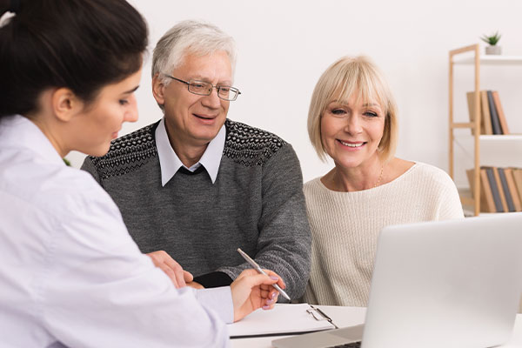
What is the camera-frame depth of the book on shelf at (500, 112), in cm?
380.5
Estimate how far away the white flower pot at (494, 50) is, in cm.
384.2
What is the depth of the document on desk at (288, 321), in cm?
134.0
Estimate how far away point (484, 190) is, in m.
3.80
